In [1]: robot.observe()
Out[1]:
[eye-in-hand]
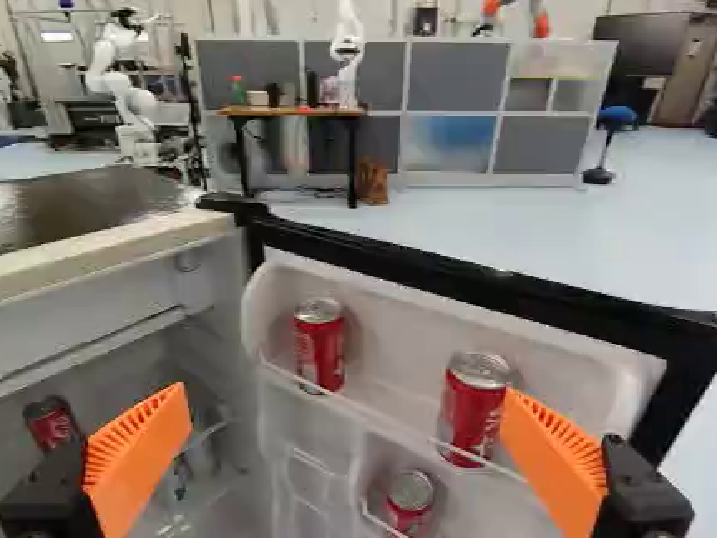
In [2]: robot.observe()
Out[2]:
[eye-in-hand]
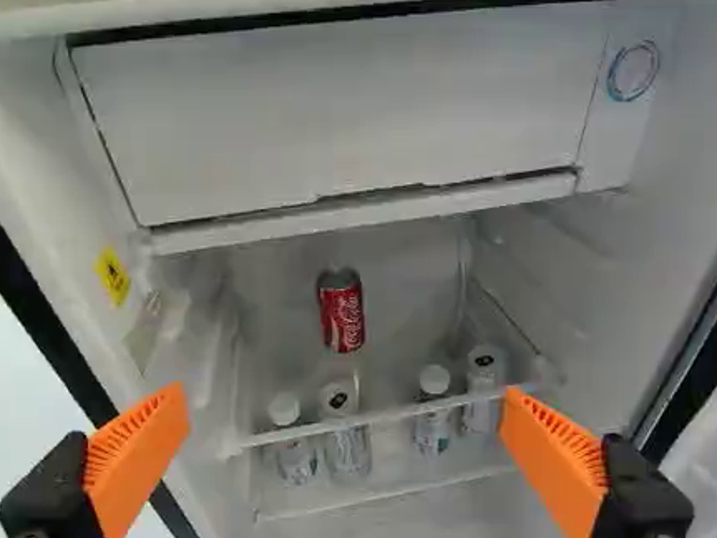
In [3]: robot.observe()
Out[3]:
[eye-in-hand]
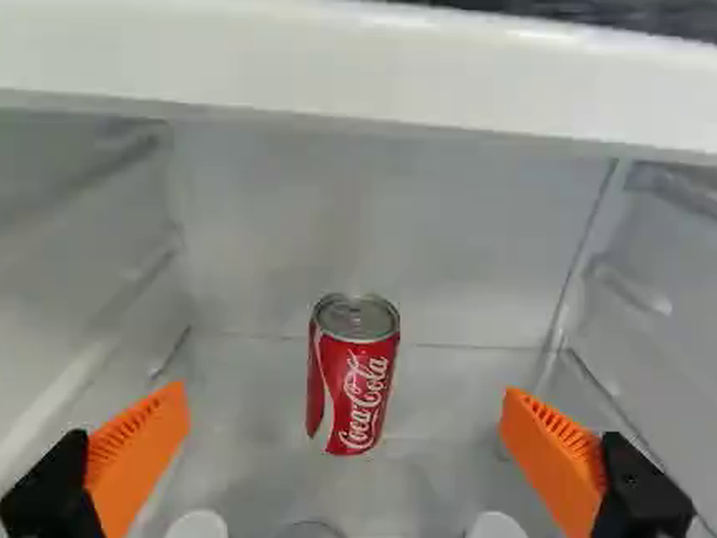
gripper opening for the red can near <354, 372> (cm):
6
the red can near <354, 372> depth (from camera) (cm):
26
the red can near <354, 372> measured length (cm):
11
